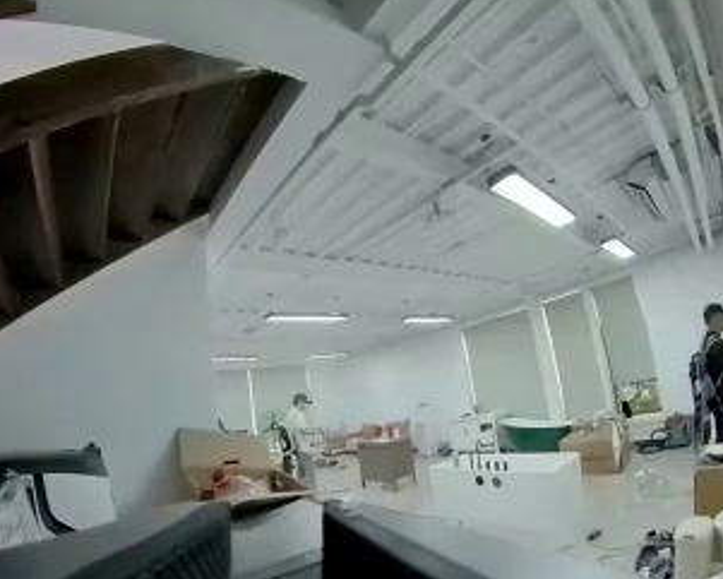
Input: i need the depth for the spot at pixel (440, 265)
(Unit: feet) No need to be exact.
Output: 15
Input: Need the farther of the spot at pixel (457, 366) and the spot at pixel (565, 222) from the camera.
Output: spot at pixel (457, 366)
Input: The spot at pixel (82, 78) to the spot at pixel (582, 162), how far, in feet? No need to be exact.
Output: 10
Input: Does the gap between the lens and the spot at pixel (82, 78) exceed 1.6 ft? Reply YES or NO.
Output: YES.
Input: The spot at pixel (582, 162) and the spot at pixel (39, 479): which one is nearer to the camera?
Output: spot at pixel (39, 479)
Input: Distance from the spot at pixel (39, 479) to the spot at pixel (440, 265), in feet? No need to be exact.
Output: 14
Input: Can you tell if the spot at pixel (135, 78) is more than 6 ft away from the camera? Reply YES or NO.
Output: NO.
